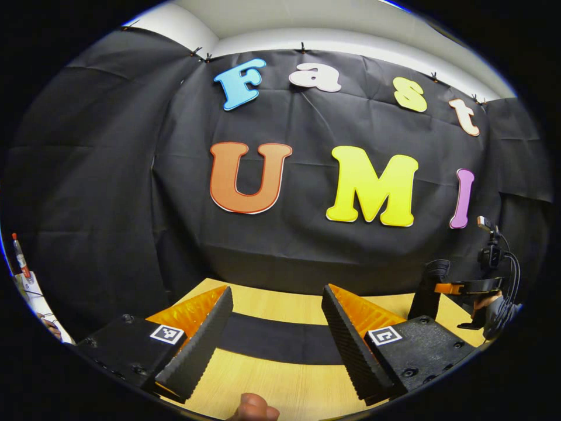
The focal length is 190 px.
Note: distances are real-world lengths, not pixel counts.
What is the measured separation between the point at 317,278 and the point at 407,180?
537 mm

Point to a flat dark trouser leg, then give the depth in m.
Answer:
(279, 342), 0.390 m

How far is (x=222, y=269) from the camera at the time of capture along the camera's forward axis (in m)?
0.694

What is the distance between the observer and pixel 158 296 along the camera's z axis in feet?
2.111

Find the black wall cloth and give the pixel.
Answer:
(103, 193)

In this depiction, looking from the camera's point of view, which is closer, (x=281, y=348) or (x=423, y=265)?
(x=281, y=348)

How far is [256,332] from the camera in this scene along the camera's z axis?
1.404ft

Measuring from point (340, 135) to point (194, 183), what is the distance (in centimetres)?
57.8

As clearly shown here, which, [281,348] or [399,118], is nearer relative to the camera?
[281,348]

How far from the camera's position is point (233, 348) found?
0.342 meters

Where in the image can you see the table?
[284, 389]

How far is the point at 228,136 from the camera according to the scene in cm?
64.2

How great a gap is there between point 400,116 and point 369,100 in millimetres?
149

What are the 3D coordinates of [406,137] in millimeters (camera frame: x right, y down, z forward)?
(495, -331, 565)

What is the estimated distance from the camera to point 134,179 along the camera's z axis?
22.02 inches

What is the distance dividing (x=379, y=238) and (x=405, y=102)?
68.2 cm

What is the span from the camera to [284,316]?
0.535 meters

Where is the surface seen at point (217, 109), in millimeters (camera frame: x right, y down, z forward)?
(-267, -482, 649)

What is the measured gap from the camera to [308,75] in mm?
586

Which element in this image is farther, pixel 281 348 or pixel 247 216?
pixel 247 216
